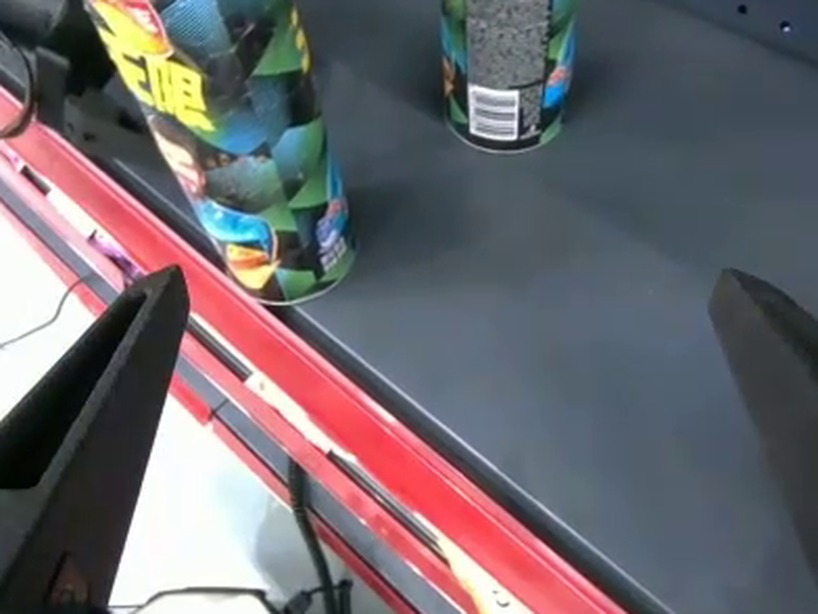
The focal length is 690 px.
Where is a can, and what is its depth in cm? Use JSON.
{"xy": [195, 13], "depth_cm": 18.1}
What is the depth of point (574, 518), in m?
0.25
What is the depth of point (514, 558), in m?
0.27
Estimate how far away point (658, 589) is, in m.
0.24
